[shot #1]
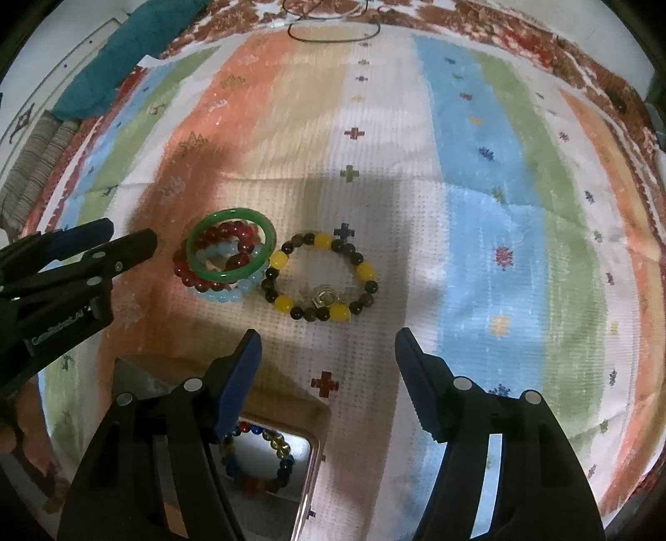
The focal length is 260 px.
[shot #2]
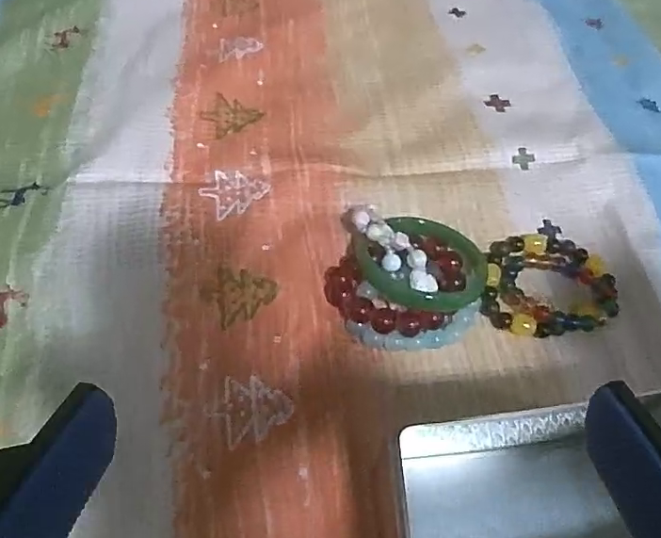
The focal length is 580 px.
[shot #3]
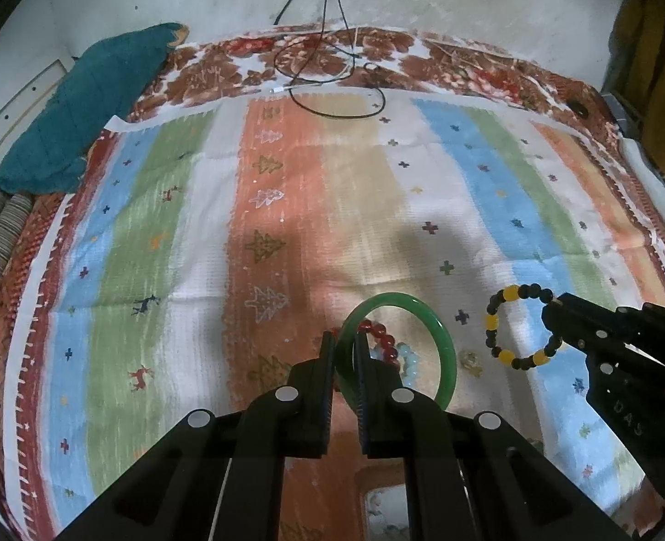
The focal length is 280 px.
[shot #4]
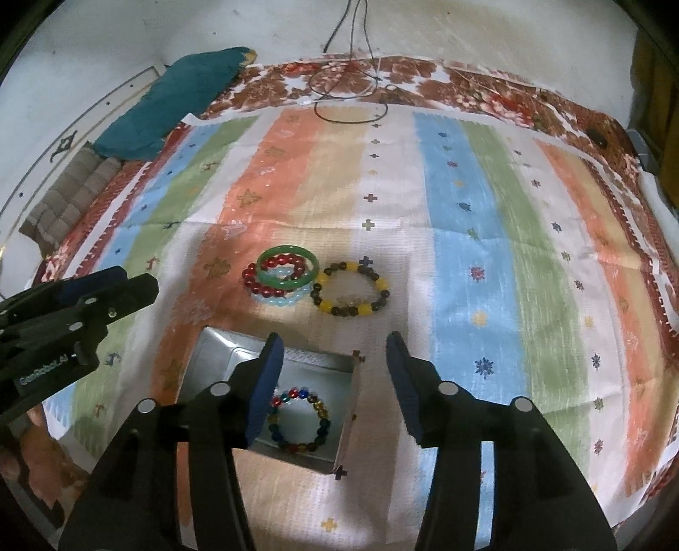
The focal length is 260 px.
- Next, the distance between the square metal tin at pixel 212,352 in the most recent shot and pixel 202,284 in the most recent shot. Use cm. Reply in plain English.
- The straight-line distance between the square metal tin at pixel 212,352 in the most recent shot and pixel 202,284 in the most recent shot is 11.8 centimeters.
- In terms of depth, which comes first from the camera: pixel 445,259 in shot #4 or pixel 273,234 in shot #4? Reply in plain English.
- In the depth comparison of pixel 445,259 in shot #4 and pixel 273,234 in shot #4, the closer one is pixel 445,259 in shot #4.
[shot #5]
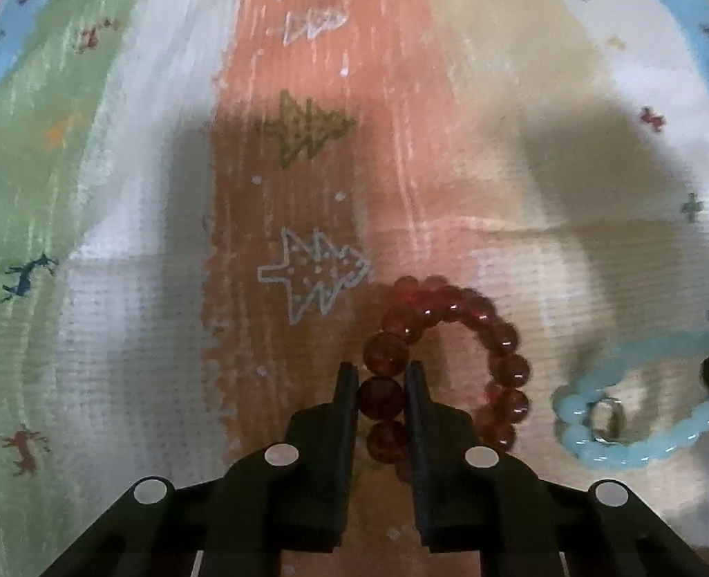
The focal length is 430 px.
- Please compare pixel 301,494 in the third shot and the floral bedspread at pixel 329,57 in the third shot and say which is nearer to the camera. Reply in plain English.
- Between pixel 301,494 in the third shot and the floral bedspread at pixel 329,57 in the third shot, the one more in the foreground is pixel 301,494 in the third shot.
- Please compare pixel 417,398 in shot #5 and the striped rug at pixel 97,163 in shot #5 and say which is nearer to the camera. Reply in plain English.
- In the comparison between pixel 417,398 in shot #5 and the striped rug at pixel 97,163 in shot #5, the closer to the camera is pixel 417,398 in shot #5.
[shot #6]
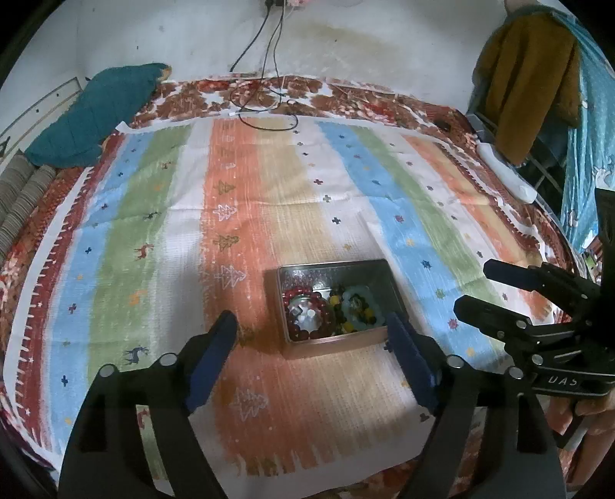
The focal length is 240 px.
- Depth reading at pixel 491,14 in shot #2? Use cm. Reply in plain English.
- The image puts pixel 491,14 in shot #2 at a depth of 45.8 centimeters.
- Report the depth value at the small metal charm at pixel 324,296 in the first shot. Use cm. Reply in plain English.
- The small metal charm at pixel 324,296 in the first shot lies at roughly 18.7 centimeters from the camera.
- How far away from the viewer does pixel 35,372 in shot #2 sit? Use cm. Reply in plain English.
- The camera sees pixel 35,372 in shot #2 at a depth of 27.0 centimeters.
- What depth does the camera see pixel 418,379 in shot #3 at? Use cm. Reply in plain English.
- Pixel 418,379 in shot #3 has a depth from the camera of 23.2 centimeters.
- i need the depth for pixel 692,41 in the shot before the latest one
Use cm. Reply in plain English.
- From the look of it, pixel 692,41 in the shot before the latest one is 20.6 centimeters from the camera.
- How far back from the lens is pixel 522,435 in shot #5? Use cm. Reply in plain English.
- The distance between the lens and pixel 522,435 in shot #5 is 14.2 centimeters.
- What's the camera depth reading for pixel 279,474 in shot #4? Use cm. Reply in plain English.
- The camera depth at pixel 279,474 in shot #4 is 18.8 centimeters.
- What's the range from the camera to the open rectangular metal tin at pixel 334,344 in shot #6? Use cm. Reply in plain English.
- The depth of the open rectangular metal tin at pixel 334,344 in shot #6 is 23.4 centimeters.
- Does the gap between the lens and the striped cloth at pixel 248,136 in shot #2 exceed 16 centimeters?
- yes
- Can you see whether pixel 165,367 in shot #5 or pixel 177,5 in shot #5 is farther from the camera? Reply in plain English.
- Out of pixel 165,367 in shot #5 and pixel 177,5 in shot #5, the one further from the camera is pixel 177,5 in shot #5.
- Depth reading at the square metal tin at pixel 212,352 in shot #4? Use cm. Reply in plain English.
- In camera coordinates, the square metal tin at pixel 212,352 in shot #4 has a depth of 21.9 centimeters.
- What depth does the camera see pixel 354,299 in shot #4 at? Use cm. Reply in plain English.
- Relative to the camera, pixel 354,299 in shot #4 sits at a depth of 28.4 centimeters.
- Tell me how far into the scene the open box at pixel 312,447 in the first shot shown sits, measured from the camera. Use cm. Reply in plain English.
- Relative to the camera, the open box at pixel 312,447 in the first shot shown sits at a depth of 9.6 centimeters.
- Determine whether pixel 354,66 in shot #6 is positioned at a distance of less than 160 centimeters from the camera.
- yes
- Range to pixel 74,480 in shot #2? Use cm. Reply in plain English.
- Seen from the camera, pixel 74,480 in shot #2 lies at a depth of 9.4 centimeters.
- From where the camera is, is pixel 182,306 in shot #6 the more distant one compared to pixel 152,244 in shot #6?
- no
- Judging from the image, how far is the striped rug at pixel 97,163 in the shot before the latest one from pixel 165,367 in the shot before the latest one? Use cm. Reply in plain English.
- In the real scene, the striped rug at pixel 97,163 in the shot before the latest one and pixel 165,367 in the shot before the latest one are separated by 10.7 centimeters, point to point.
